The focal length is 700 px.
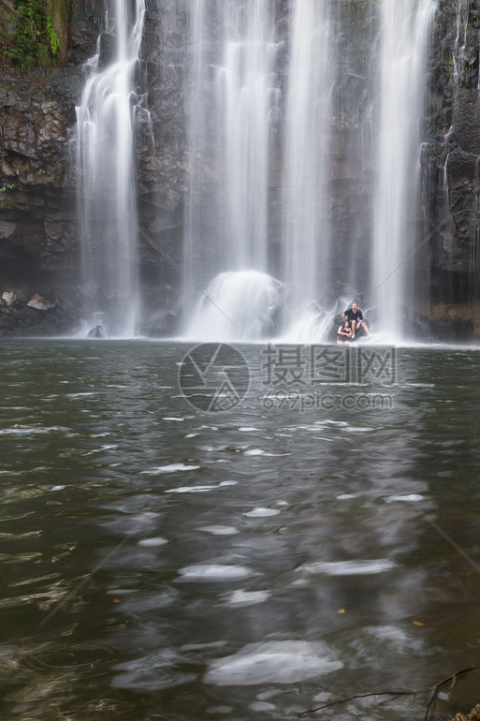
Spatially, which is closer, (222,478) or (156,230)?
(222,478)

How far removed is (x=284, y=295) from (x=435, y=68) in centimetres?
1020

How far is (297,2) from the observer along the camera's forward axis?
28.8m

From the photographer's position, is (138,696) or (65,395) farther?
(65,395)

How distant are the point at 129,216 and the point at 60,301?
488cm

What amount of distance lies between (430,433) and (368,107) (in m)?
22.4

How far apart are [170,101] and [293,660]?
29128mm

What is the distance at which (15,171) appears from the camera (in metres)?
28.3

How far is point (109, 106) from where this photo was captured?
2892 cm

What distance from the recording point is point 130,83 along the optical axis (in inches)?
1145

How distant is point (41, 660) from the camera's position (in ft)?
10.2

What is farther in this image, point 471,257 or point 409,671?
point 471,257

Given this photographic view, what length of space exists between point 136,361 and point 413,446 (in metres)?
11.4

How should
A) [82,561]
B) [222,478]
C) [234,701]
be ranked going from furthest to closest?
[222,478] → [82,561] → [234,701]

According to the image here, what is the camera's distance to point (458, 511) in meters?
5.11

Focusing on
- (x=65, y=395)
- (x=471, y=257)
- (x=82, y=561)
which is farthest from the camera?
(x=471, y=257)

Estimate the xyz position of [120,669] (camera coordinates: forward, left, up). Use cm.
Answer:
(303, 52, -134)

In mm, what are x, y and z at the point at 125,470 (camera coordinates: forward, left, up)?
(6534, 1053, -1027)

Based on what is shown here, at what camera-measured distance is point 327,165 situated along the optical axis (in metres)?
28.6

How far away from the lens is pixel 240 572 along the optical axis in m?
4.13

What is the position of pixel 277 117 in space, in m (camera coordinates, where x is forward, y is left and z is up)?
(28.98, -1.59, 10.02)

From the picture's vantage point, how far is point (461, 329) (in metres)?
26.3

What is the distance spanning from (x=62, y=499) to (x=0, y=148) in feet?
83.5
